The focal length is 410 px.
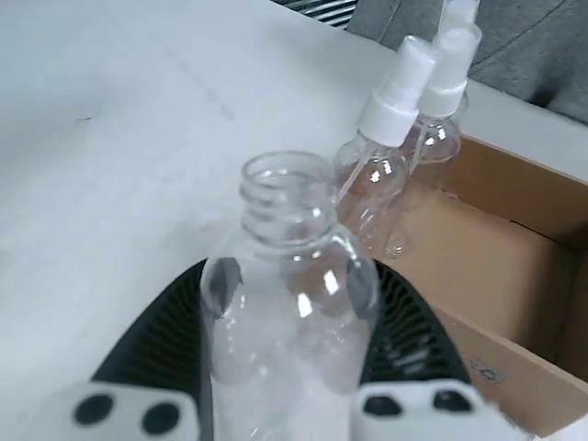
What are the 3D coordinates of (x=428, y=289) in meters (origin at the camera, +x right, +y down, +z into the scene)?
(0.089, 0.049, 0.292)

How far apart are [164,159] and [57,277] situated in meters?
0.155

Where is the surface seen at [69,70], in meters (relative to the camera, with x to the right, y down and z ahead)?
(-0.273, -0.177, 0.488)

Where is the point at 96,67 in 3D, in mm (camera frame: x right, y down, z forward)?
(-249, -186, 504)

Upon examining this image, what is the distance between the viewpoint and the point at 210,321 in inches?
4.35

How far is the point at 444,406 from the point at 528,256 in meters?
0.292

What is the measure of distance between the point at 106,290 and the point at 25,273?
55 millimetres

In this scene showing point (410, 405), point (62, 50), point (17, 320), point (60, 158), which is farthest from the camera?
point (62, 50)

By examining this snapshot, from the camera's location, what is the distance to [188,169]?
0.385 meters

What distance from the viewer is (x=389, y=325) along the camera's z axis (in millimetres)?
103

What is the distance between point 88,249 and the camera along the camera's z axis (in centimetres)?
29.3

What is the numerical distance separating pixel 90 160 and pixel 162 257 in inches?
5.45

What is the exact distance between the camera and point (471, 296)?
293 mm

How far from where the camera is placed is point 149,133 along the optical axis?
16.39 inches

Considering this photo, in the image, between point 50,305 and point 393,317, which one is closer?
point 393,317

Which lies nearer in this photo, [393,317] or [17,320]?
[393,317]

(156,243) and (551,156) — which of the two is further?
(551,156)

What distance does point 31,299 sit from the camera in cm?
25.5

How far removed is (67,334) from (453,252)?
0.270 m

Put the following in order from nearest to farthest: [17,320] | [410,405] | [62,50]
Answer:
[410,405] → [17,320] → [62,50]

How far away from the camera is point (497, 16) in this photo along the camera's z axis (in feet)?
1.340

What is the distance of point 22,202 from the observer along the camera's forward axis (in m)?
0.316

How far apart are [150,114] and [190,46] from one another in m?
0.200
